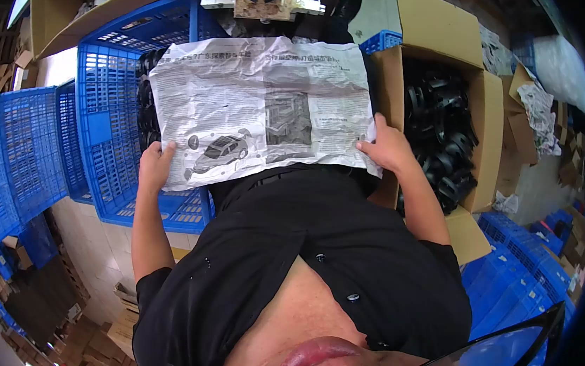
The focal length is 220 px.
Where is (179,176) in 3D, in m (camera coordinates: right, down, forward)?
(-0.259, -0.014, 0.454)

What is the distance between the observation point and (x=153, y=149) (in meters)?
0.43

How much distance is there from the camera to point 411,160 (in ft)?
1.25

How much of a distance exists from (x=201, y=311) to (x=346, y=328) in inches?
5.45

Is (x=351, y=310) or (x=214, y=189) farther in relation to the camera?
(x=214, y=189)

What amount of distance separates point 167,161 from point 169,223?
0.742ft

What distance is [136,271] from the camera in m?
0.33

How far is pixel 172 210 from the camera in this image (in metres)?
0.63

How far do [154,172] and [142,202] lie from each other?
7.1 centimetres

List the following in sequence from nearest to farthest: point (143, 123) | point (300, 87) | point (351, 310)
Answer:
1. point (351, 310)
2. point (300, 87)
3. point (143, 123)

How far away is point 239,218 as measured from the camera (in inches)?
11.02

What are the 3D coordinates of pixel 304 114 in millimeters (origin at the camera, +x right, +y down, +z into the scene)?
(27, -151, 465)

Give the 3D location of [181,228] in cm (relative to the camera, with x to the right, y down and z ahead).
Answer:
(-31.7, 13.4, 55.6)

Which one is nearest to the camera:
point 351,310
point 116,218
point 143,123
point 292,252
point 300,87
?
point 351,310

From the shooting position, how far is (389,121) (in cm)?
52.0

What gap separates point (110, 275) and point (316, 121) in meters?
2.38

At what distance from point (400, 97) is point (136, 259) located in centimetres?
69.9

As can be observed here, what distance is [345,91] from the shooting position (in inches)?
18.32

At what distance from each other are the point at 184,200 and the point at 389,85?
2.457 feet

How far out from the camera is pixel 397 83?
1.491 ft

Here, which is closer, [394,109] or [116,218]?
[394,109]

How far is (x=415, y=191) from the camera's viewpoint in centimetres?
36.6

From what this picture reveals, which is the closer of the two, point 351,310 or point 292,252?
point 351,310
